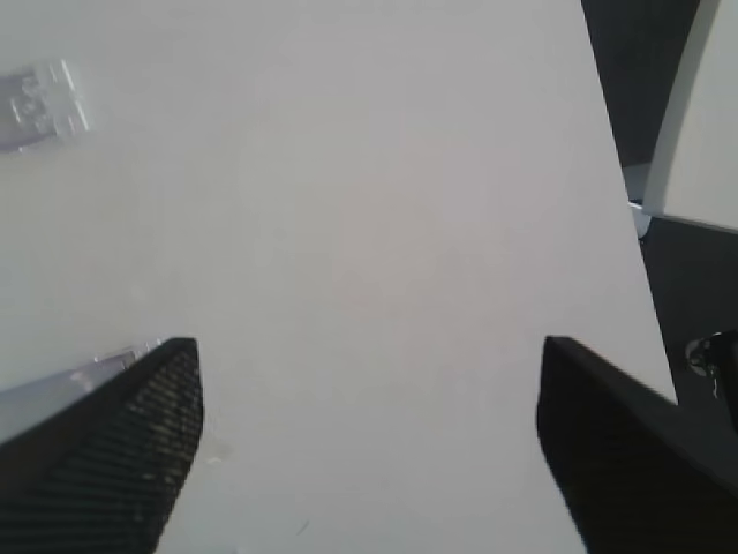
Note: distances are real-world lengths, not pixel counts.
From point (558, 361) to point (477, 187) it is 21.7 cm.
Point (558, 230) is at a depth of 32.7 cm.
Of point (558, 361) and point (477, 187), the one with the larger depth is point (477, 187).
